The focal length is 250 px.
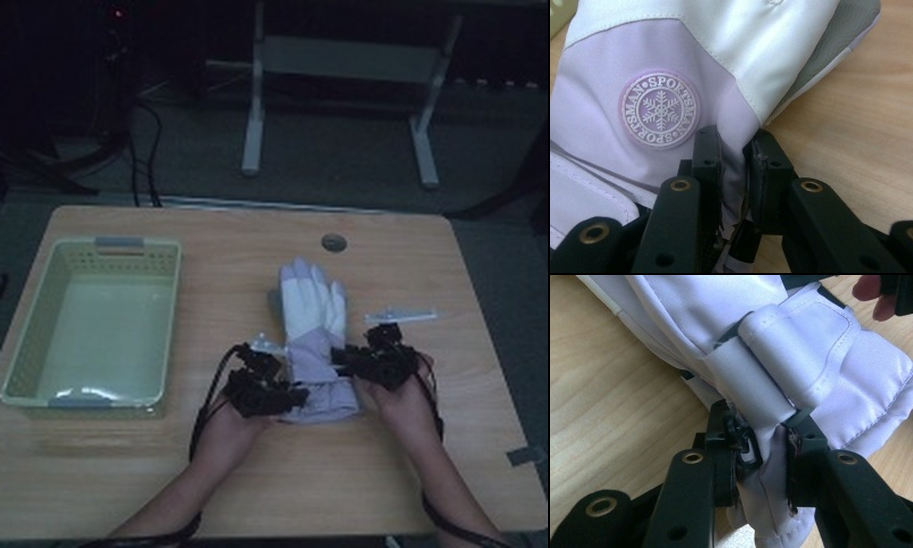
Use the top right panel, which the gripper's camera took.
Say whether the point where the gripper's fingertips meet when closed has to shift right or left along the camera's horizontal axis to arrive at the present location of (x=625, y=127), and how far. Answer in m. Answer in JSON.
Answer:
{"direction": "left", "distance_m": 0.036}

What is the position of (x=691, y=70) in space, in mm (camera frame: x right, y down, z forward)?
(-15, -24, 88)

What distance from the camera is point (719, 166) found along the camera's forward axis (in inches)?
3.06

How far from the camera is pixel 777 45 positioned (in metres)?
0.087

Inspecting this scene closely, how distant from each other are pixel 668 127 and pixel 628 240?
0.042 metres

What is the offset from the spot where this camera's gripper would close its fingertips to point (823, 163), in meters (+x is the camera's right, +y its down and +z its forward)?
(0.052, 0.008, 0.027)

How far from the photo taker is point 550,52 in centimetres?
23.5

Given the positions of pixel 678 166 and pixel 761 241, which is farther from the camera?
pixel 761 241

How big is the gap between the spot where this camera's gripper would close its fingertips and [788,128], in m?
0.055

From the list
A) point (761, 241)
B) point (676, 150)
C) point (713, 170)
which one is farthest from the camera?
point (761, 241)

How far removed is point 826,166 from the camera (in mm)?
139

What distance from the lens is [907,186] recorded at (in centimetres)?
12.9

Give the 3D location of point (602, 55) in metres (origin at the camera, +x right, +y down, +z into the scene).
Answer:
(-0.045, -0.029, 0.082)

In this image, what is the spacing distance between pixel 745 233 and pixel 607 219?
54mm

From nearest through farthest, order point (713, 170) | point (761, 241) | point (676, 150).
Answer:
point (713, 170), point (676, 150), point (761, 241)

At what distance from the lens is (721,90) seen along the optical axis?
0.312 ft

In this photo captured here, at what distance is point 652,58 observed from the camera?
0.275ft

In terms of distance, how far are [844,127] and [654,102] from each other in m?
0.110

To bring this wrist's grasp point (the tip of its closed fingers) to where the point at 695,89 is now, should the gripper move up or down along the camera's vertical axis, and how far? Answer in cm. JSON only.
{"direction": "up", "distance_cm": 2.4}

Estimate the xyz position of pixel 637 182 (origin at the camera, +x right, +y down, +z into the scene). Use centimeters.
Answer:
(-3.5, 1.7, 8.9)

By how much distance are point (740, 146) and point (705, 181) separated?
27 mm

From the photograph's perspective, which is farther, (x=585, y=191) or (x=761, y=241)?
(x=761, y=241)

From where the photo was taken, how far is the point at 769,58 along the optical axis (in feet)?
0.285

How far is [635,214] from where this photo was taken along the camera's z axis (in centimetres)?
7.8

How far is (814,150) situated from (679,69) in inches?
3.65

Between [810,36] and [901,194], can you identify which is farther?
[901,194]
